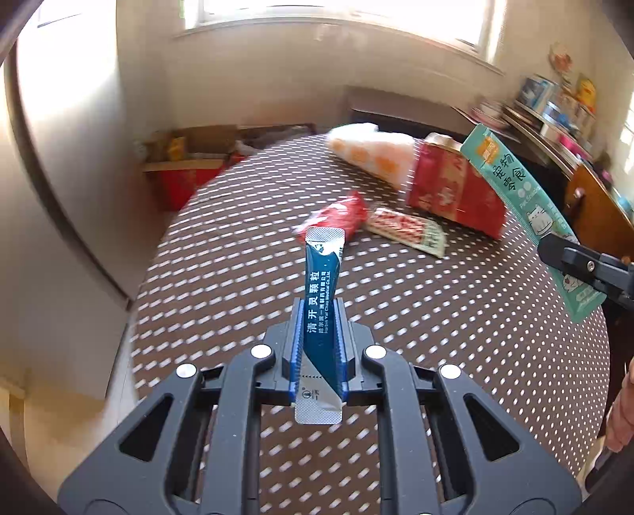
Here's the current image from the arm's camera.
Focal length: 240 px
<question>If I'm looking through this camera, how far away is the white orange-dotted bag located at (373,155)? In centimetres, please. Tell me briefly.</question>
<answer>I'd estimate 25.5cm.</answer>
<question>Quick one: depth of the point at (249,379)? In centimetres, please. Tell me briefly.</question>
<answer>I'd estimate 6.3cm.</answer>
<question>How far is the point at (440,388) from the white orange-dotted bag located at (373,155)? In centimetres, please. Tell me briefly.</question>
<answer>Roughly 24.4cm.</answer>
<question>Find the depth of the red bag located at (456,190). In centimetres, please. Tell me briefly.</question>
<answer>The depth is 22.3cm.</answer>
